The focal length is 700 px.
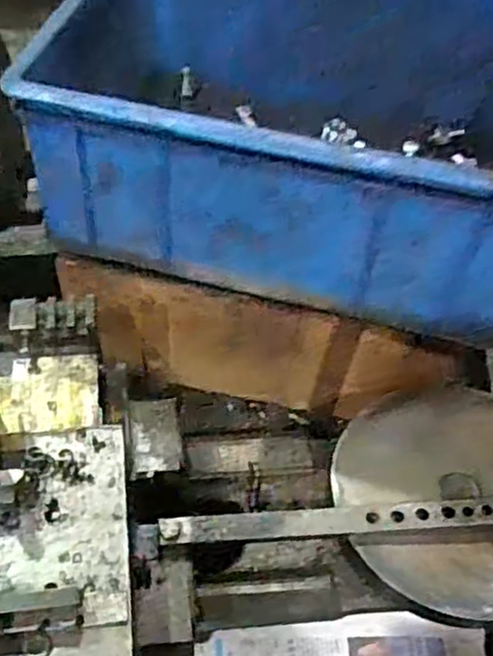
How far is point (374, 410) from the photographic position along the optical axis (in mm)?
550

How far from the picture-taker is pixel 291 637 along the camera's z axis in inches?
21.25

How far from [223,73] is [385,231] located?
12.55 inches

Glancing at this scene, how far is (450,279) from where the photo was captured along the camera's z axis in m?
0.533

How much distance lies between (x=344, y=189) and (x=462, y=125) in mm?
271

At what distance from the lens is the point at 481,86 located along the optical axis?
68.9 cm

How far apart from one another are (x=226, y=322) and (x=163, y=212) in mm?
125

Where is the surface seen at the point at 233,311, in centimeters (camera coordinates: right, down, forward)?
(-1.2, -1.3, 62.4)

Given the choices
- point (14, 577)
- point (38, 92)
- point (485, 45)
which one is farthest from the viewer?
point (485, 45)

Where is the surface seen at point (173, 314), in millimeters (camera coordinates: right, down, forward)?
(-66, -11, 636)

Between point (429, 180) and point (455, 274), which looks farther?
point (455, 274)

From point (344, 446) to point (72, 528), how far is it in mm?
219

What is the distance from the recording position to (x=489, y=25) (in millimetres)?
668

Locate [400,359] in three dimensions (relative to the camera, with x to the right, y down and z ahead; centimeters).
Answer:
(13.3, 3.0, 62.6)

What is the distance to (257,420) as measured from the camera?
716 mm

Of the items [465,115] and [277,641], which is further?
[465,115]

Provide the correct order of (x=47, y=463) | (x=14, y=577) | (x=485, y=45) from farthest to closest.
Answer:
(x=485, y=45), (x=47, y=463), (x=14, y=577)

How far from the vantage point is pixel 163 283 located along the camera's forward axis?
615 mm

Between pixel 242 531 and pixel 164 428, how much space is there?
110 mm

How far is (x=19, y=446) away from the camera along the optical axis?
1.474ft

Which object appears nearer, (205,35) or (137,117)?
(137,117)

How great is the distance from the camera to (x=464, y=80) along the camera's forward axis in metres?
0.694

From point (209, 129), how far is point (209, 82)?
0.292 meters
